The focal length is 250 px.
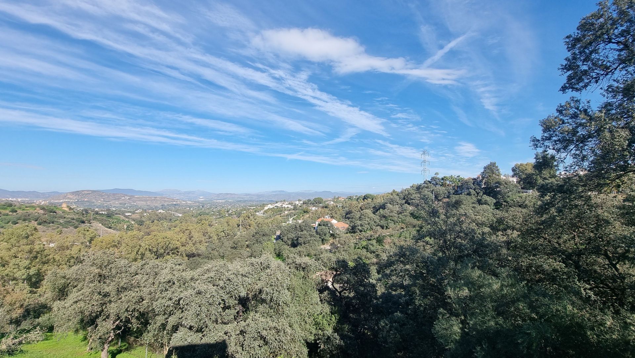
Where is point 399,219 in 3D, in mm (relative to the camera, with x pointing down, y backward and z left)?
(8027, -49875, -16219)

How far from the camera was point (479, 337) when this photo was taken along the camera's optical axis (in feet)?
23.7

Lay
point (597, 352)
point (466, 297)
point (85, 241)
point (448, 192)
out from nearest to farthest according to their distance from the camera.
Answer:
point (597, 352) < point (466, 297) < point (85, 241) < point (448, 192)

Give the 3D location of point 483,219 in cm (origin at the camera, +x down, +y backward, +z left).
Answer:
(243, -1520, -1004)

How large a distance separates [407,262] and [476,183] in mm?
55332

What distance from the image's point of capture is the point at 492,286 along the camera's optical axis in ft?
25.5

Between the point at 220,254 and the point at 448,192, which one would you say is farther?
the point at 448,192

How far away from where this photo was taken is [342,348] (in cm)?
1286

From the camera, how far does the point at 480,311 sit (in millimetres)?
7633

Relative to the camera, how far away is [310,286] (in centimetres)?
1463

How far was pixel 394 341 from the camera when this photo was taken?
11.1 metres

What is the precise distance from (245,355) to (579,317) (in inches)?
404

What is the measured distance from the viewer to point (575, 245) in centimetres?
828

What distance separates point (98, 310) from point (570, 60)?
72.8ft

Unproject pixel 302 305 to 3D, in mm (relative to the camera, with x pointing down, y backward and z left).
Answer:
(6807, -13508, 811)

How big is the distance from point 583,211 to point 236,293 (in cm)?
1325

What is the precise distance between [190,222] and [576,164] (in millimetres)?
76945

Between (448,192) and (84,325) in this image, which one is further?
(448,192)

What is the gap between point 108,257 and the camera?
15789 millimetres

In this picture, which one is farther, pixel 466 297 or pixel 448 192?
pixel 448 192

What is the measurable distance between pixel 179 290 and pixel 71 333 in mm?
13726

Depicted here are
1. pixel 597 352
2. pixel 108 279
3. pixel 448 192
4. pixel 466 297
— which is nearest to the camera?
pixel 597 352

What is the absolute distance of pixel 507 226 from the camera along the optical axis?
12.8m
